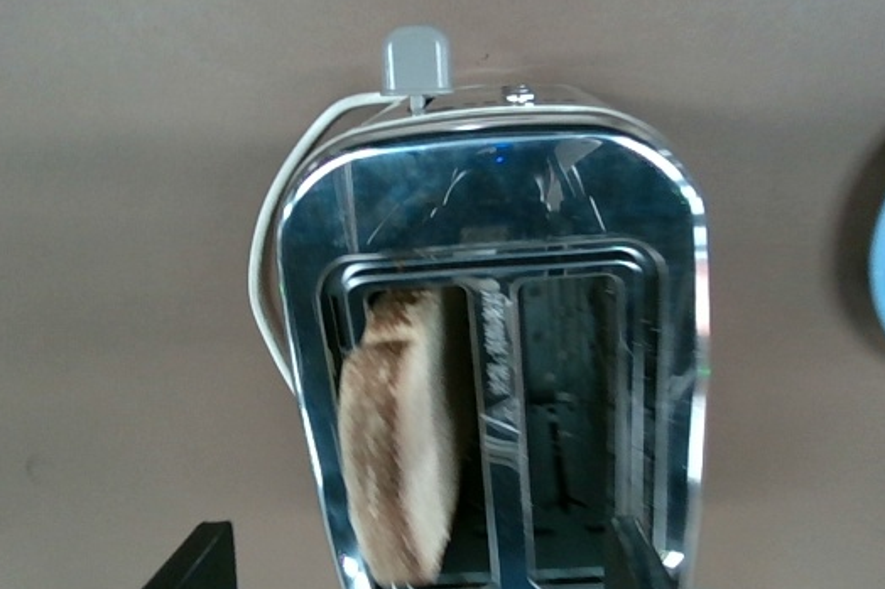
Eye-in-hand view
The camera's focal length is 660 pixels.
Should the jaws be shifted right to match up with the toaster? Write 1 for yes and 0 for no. 1
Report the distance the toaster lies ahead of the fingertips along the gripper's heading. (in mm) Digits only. 58
